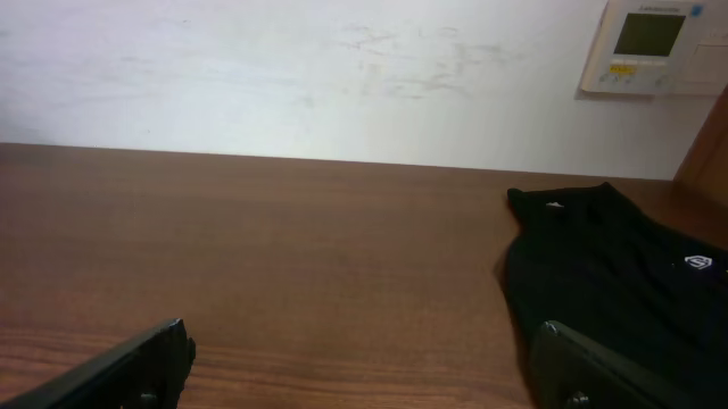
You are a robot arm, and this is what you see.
Query: How far from the camera would you say the black fabric at pixel (603,277) is?
A: 136.2 cm B: 72.2 cm C: 256.9 cm D: 38.3 cm
Result: D: 38.3 cm
Query: Relative to my fingertips, how far to the side is the black fabric at pixel (603,277)?
A: left by 25.2 cm B: right by 25.2 cm
Result: B: right by 25.2 cm
